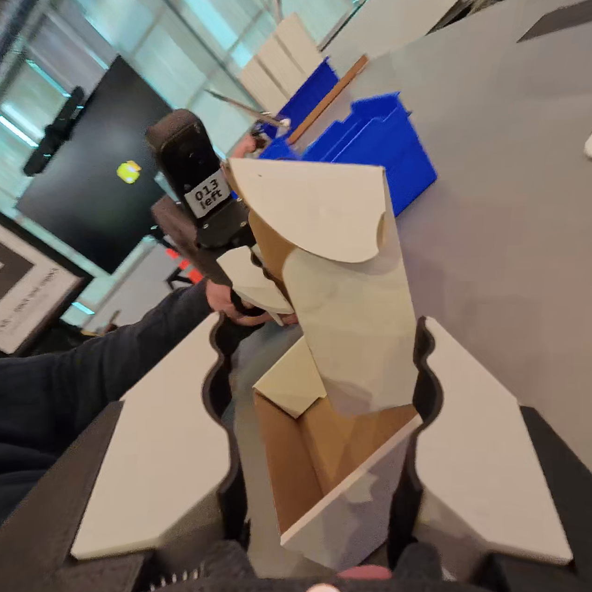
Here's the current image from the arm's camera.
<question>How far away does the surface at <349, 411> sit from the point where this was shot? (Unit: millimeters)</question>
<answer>Around 155mm.</answer>
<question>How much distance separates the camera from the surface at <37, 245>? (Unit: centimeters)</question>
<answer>Around 81.6cm.</answer>
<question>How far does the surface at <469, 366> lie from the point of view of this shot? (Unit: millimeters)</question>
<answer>Around 98mm.</answer>
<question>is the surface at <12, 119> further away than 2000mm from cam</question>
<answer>Yes.</answer>
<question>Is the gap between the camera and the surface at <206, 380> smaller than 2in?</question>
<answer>No.</answer>
